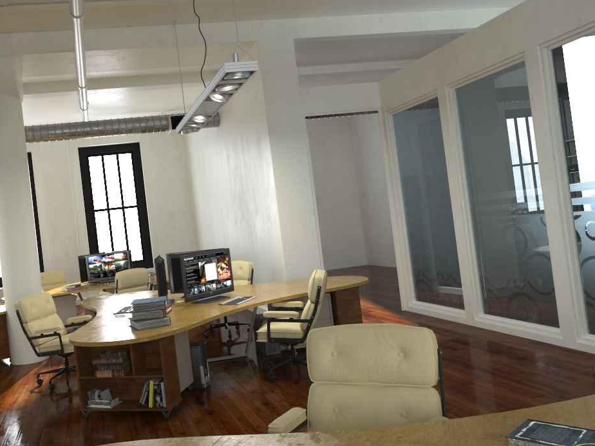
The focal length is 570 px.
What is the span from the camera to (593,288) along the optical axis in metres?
5.88

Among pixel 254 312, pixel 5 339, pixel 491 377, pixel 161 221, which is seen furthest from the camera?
pixel 161 221

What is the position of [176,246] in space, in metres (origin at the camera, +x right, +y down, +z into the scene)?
(-3.13, 0.61, 14.53)

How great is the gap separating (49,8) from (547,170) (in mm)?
5781

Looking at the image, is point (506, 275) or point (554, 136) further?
point (506, 275)

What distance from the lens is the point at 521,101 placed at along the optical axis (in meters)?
6.38

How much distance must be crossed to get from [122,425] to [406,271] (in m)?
5.22

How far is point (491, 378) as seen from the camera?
5.32 meters

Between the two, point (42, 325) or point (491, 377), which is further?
point (42, 325)

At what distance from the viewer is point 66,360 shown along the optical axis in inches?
242

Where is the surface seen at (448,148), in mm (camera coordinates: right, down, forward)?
(1815, -922, 7465)

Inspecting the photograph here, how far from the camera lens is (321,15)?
8501 mm

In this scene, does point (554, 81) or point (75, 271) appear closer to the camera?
point (554, 81)

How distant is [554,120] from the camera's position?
598 cm

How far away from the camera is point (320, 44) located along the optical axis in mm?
9965

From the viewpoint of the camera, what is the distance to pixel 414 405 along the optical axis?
8.87 feet

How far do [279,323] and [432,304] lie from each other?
3.20m

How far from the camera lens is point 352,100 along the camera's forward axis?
28.4 feet

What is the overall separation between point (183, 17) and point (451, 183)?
410 cm

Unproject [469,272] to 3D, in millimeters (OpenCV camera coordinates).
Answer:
(2035, 595, 7410)

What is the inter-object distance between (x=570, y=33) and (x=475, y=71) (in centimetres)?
126

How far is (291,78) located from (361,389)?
6.25 metres

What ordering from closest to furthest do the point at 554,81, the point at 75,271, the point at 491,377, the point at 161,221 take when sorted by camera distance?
the point at 491,377, the point at 554,81, the point at 75,271, the point at 161,221
